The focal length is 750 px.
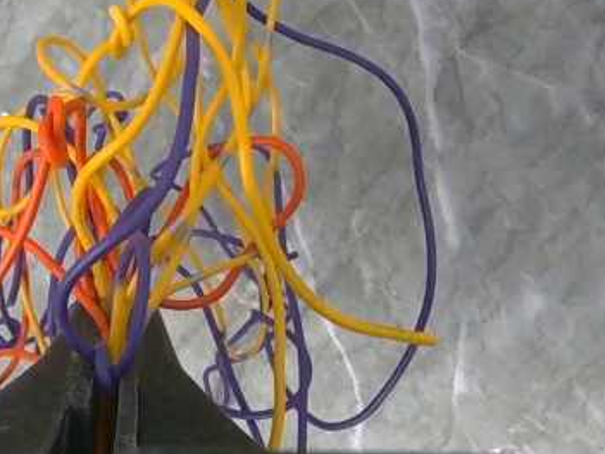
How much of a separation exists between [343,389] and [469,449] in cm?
4.0

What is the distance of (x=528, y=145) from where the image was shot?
224 mm

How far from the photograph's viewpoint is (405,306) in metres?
0.236

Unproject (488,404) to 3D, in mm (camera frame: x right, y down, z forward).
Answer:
(53, 52, 235)

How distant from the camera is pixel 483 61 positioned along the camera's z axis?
0.223 metres

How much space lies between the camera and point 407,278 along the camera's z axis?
23.5 cm

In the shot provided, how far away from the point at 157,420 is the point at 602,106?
17.4 cm

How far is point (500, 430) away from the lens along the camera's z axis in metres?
0.235

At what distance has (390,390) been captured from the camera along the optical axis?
0.788 ft

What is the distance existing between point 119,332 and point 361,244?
0.422 ft

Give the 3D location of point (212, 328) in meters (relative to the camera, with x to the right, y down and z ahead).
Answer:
(-0.030, 0.033, 0.242)

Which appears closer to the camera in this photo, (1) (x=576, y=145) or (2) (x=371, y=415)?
(1) (x=576, y=145)

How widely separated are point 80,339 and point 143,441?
0.040 meters

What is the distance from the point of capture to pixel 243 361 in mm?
246

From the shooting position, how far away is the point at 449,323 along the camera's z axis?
234mm

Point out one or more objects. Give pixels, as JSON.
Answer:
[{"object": "cables", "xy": [145, 209]}]
